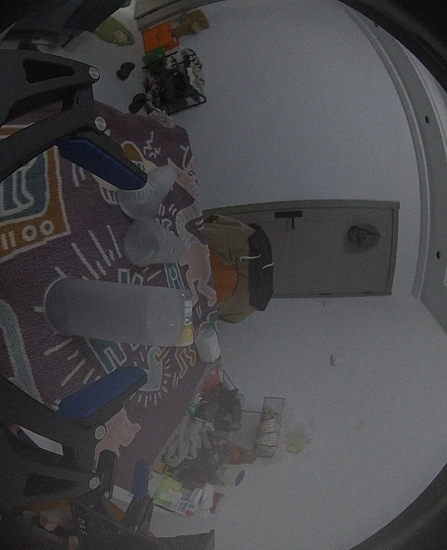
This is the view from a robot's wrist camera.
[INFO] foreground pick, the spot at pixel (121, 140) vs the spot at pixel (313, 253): spot at pixel (121, 140)
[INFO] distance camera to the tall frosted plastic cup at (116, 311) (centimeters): 17.6
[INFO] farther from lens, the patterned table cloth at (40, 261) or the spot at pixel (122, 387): patterned table cloth at (40, 261)
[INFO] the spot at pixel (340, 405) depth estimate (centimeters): 76.8
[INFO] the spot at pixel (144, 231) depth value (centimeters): 35.9
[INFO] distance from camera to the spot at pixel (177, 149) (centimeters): 50.5
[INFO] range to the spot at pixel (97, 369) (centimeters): 29.2
